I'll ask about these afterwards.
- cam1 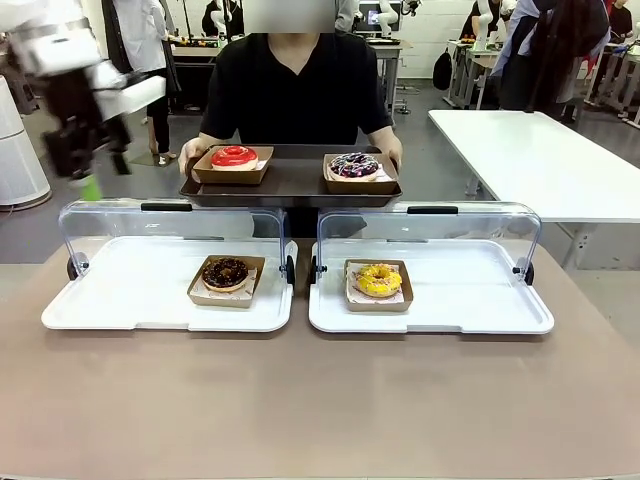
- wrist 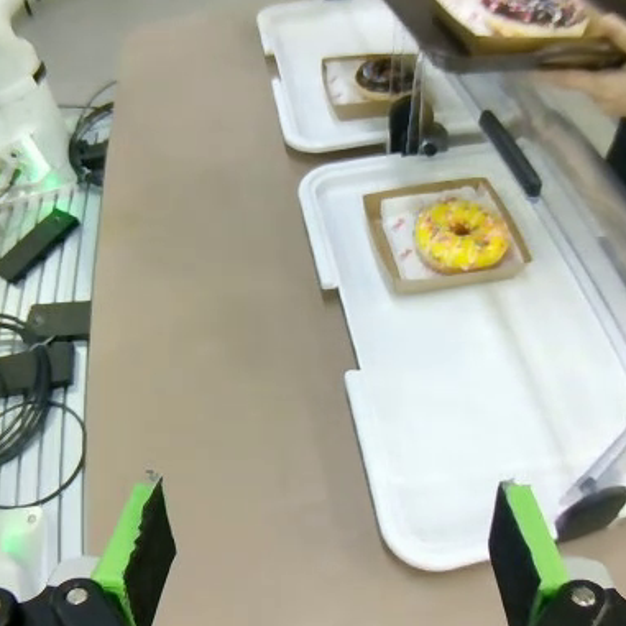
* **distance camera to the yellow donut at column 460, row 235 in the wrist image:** 58.5 cm.
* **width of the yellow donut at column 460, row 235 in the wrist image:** 9.7 cm.
